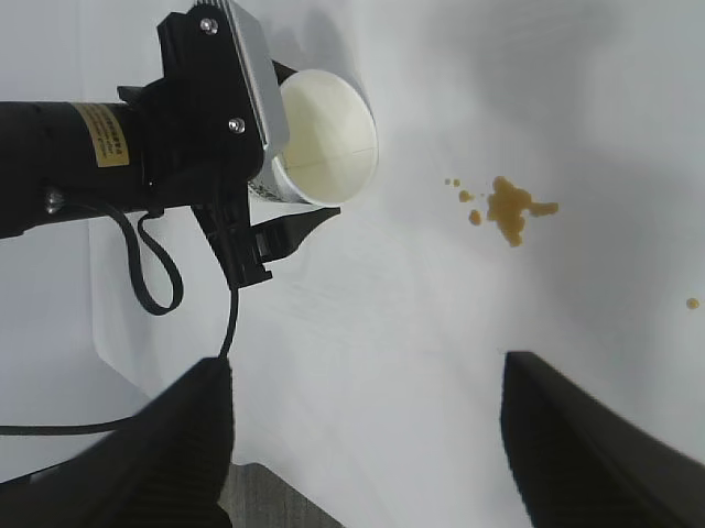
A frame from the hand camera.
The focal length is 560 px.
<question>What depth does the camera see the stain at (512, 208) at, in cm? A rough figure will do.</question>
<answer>31</answer>
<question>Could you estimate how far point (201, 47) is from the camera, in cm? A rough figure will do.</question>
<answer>25</answer>
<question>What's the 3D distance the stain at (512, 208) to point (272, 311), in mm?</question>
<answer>230</answer>
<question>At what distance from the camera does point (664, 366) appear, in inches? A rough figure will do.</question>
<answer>10</answer>
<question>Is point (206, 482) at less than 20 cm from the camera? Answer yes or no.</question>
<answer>Yes</answer>
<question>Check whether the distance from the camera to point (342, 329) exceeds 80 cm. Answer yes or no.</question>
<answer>No</answer>
